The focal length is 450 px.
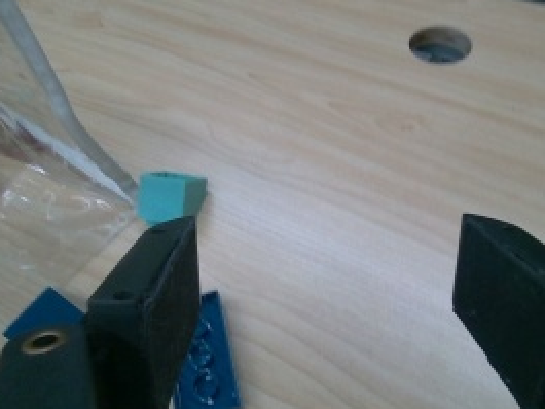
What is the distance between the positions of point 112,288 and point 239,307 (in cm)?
18.6

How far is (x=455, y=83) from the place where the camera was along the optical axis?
1.094 ft

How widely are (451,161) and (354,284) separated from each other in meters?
0.111

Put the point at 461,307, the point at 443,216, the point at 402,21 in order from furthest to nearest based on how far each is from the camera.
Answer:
the point at 402,21 > the point at 443,216 > the point at 461,307

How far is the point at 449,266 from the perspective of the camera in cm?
25.1

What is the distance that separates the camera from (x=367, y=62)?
0.359 meters

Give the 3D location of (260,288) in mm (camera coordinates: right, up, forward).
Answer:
(-7, -49, 259)

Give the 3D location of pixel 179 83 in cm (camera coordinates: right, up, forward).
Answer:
(-7.6, 10.0, 37.3)

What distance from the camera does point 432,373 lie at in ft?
0.720

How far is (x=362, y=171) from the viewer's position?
297 mm

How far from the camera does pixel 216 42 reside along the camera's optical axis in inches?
15.74

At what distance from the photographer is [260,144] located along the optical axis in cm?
32.3

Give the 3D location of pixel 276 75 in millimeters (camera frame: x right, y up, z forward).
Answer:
(4, 105, 364)

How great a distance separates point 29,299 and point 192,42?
0.252 metres

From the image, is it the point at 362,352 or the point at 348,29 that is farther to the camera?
the point at 348,29

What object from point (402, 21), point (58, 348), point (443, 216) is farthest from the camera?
point (402, 21)

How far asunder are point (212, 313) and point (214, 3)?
0.319m

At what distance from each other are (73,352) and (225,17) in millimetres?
406

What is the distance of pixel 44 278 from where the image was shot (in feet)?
0.923

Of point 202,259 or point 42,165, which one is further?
point 42,165

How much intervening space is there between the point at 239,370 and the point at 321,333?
4.8 cm

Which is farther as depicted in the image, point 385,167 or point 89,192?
point 89,192

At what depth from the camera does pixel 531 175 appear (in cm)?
27.8
